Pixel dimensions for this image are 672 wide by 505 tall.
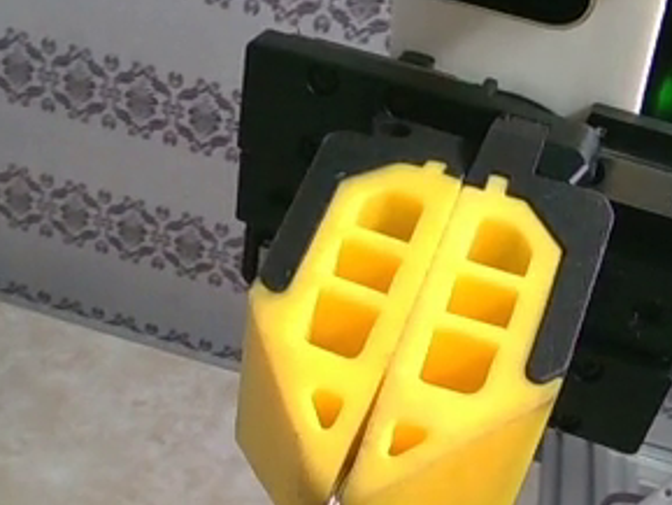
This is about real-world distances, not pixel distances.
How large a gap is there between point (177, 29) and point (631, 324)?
0.67 m

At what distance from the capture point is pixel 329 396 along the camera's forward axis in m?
0.14

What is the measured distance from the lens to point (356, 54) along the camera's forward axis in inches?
7.31

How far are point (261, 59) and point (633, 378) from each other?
0.10 metres

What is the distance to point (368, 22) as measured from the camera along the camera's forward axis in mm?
754

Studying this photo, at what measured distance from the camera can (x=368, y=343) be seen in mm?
140

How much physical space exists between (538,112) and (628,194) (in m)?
0.03

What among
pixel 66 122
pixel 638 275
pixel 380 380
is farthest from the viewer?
pixel 66 122

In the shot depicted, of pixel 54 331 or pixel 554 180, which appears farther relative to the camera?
pixel 54 331

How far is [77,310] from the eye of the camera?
37.73 inches

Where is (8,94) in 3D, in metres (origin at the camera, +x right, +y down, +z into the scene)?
(-0.303, -0.145, 0.861)

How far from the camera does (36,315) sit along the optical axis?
0.87 metres

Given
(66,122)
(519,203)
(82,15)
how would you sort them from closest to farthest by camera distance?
(519,203) → (82,15) → (66,122)

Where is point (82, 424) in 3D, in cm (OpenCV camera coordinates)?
(-21.2, 14.4, 75.3)

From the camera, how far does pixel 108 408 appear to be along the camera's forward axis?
2.548ft

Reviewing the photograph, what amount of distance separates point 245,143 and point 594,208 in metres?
0.07

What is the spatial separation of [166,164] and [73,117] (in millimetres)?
96

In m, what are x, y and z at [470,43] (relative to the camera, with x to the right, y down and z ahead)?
(0.026, -0.041, 0.184)

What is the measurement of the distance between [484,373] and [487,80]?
0.07 meters

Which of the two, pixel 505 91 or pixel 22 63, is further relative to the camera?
pixel 22 63

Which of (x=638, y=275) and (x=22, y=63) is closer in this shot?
(x=638, y=275)

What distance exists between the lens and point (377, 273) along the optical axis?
152mm

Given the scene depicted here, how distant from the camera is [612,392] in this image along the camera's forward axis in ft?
0.63
